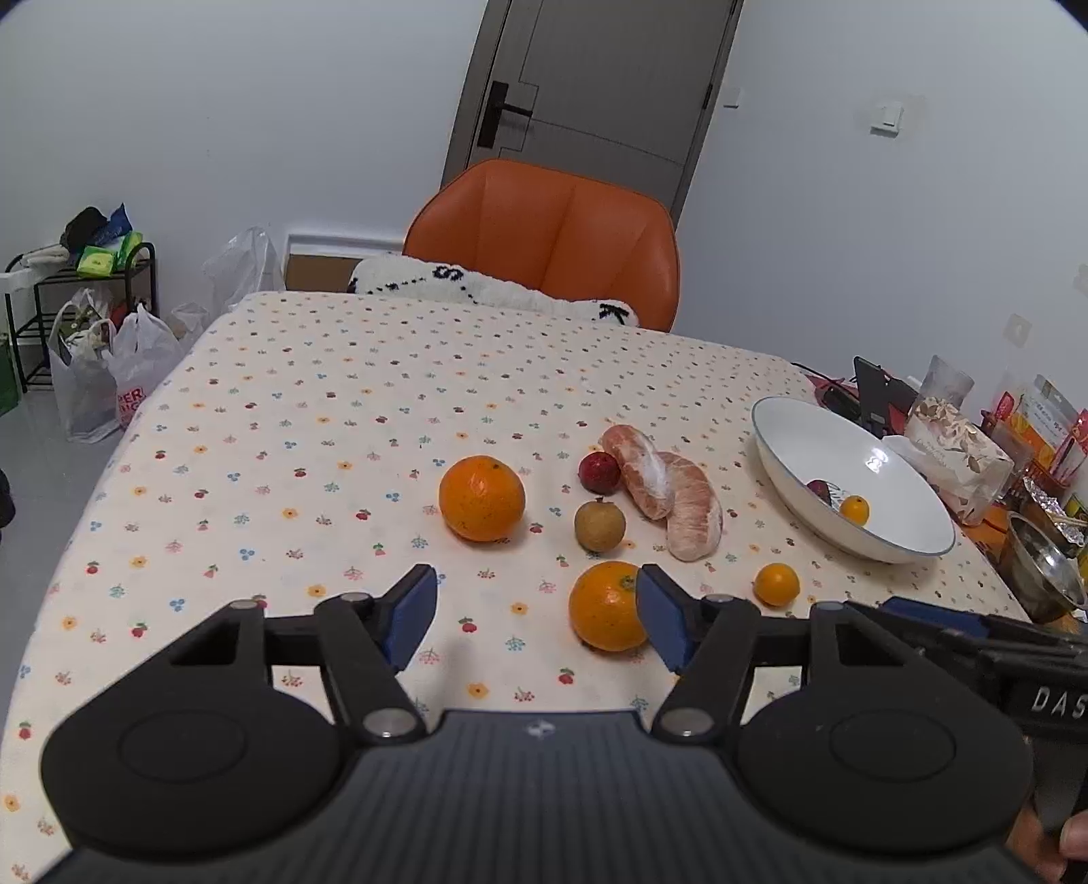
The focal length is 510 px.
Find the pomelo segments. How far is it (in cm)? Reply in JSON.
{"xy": [664, 487], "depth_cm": 27.6}
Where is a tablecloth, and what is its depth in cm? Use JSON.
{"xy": [286, 422], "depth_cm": 28.4}
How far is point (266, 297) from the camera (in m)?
0.437
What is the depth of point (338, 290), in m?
1.511
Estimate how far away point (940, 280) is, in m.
0.788
